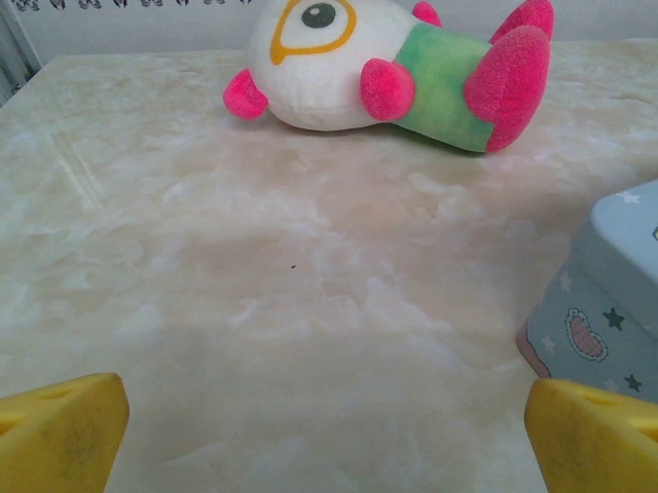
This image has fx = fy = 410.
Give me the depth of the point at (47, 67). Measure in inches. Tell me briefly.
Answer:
From the viewpoint of this photo, the point at (47, 67) is 15.1 inches away.
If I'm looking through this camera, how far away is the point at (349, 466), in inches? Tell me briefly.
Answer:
The depth of the point at (349, 466) is 5.7 inches.
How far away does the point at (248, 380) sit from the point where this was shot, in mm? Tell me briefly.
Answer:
The camera sees the point at (248, 380) at a depth of 168 millimeters.
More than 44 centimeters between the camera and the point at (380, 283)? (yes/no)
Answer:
no
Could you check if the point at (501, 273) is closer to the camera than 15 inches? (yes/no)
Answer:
yes
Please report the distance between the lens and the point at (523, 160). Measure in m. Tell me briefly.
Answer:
Looking through the camera, the point at (523, 160) is about 0.264 meters away.
